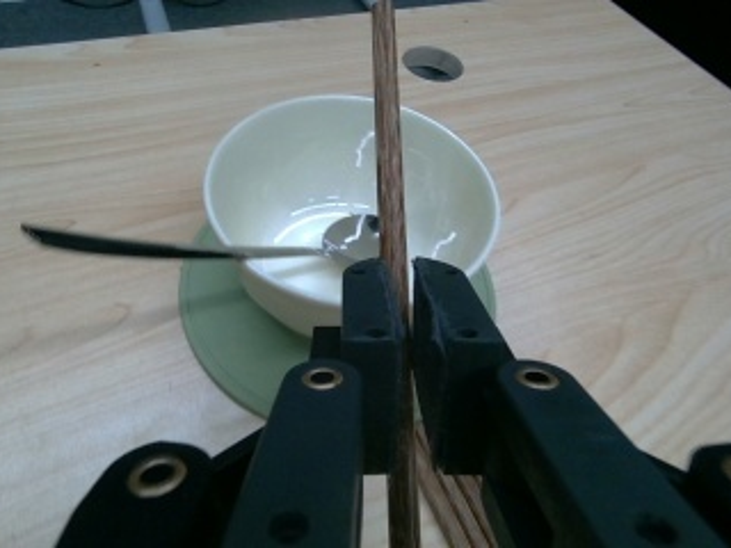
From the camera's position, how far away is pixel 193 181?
0.346 metres

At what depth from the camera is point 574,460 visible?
0.060 meters

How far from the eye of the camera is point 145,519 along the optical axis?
5.4 centimetres

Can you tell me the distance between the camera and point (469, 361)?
0.083 metres

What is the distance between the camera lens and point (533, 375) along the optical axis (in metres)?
0.078

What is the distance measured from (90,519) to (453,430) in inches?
2.21

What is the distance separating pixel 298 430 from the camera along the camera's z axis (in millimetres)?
65

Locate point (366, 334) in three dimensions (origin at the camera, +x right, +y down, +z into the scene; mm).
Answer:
(0, 11, 86)

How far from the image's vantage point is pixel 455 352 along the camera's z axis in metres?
0.083

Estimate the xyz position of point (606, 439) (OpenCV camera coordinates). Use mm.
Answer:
(31, 21, 64)

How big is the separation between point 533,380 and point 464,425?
16 millimetres

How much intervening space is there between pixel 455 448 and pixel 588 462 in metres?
0.031

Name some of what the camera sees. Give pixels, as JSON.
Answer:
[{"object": "spoon", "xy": [154, 247]}, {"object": "bowl", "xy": [352, 199]}]

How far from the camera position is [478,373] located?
0.084 metres
